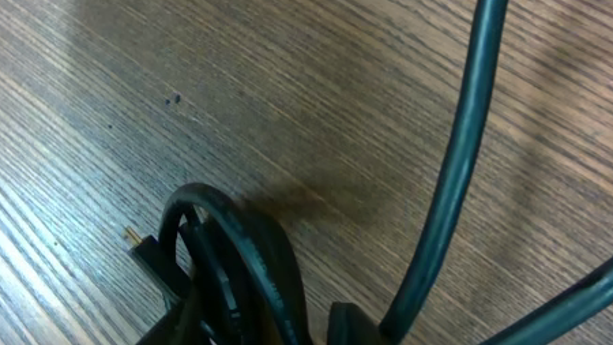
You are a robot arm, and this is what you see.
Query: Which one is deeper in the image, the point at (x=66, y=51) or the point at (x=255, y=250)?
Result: the point at (x=66, y=51)
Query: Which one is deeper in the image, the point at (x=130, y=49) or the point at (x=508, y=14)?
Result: the point at (x=130, y=49)
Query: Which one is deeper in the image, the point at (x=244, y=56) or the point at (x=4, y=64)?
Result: the point at (x=4, y=64)
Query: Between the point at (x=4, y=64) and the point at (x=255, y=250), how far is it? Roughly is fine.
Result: approx. 14 cm
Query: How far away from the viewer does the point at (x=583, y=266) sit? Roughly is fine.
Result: approx. 12 cm
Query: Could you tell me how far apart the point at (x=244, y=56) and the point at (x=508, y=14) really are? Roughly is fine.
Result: approx. 8 cm
